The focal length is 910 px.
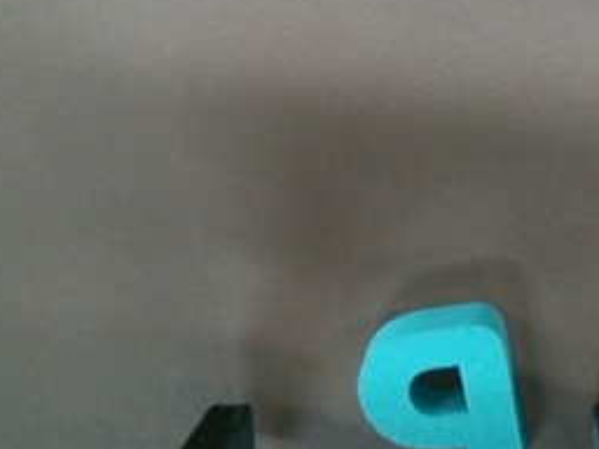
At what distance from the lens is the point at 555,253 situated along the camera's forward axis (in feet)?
0.469

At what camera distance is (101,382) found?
171mm

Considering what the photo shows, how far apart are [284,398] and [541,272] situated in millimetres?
50

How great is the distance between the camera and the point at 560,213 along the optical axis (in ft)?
0.461

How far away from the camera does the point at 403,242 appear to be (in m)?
0.149

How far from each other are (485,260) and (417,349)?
0.059ft

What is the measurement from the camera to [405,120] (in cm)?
14.2

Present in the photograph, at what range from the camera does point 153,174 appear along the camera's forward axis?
0.511 feet

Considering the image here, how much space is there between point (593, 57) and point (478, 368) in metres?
0.053

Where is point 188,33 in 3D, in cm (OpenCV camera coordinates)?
(-1.7, -3.0, 14.6)

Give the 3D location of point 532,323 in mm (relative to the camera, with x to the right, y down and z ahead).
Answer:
(38, 17, 148)

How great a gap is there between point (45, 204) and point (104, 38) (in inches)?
1.21

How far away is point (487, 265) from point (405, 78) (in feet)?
0.109

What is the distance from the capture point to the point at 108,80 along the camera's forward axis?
0.152 meters

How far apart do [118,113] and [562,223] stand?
0.074 metres

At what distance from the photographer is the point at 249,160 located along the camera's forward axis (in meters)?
0.151

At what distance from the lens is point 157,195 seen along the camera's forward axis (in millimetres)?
157

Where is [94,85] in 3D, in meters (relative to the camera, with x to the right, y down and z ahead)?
(-0.032, -0.023, 0.153)
